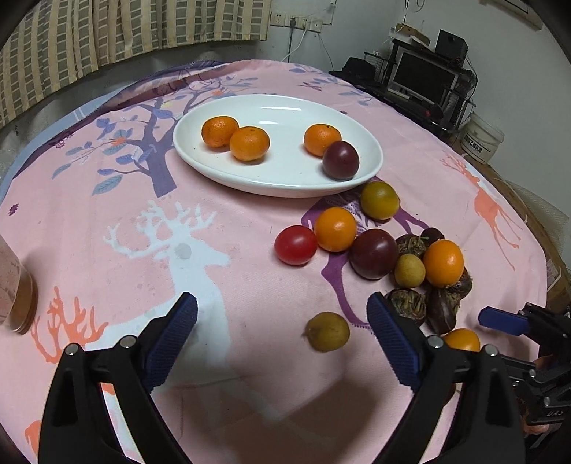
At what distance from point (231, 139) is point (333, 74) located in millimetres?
1250

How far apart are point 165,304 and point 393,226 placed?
0.715 feet

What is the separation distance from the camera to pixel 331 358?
12.8cm

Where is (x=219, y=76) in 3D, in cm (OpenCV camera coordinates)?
(-17.6, -42.1, 48.6)

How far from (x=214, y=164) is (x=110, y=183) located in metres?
0.130

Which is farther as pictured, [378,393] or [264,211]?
[264,211]

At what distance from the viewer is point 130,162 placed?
22.6cm

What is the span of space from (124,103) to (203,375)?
51.8 cm

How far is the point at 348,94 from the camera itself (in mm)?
480

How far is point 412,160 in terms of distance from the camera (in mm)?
312

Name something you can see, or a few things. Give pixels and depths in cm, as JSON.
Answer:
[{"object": "dark purple plum", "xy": [341, 159], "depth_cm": 21.2}, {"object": "white oval ceramic plate", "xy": [370, 155], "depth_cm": 25.7}]

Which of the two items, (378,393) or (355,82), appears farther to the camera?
(355,82)

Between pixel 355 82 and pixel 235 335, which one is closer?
pixel 235 335

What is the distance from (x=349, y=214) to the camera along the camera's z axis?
17.3 cm

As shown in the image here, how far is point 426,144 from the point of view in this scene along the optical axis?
0.366 meters

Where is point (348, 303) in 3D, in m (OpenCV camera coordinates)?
(0.047, 0.052, 0.155)

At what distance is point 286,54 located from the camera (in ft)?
3.142

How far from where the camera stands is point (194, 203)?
193 mm
